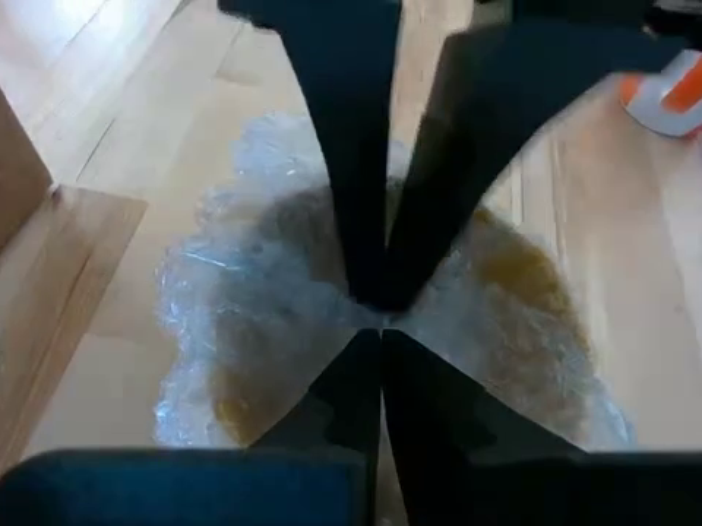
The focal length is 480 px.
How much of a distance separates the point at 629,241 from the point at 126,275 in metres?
0.267

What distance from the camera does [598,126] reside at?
12.49 inches

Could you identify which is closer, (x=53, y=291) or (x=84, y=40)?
(x=53, y=291)

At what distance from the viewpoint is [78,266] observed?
0.213 m

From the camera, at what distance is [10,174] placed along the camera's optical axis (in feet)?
0.672

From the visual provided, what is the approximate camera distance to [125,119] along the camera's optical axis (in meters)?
0.263

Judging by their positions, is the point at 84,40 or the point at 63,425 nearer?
the point at 63,425

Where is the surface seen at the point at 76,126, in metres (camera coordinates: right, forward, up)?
(-0.151, 0.255, 0.075)

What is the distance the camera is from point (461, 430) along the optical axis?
0.062 m

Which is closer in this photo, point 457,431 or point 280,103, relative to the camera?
point 457,431

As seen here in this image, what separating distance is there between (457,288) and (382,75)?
0.222ft

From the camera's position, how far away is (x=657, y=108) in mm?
310

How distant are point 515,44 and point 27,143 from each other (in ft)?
0.709

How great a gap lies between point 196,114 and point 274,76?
57 mm

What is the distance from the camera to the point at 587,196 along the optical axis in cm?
28.3

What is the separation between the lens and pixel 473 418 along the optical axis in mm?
65

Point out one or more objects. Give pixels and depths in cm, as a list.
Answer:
- mug [695,94]: 29.1 cm

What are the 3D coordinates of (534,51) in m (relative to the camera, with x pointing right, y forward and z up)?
(0.034, 0.088, 0.039)
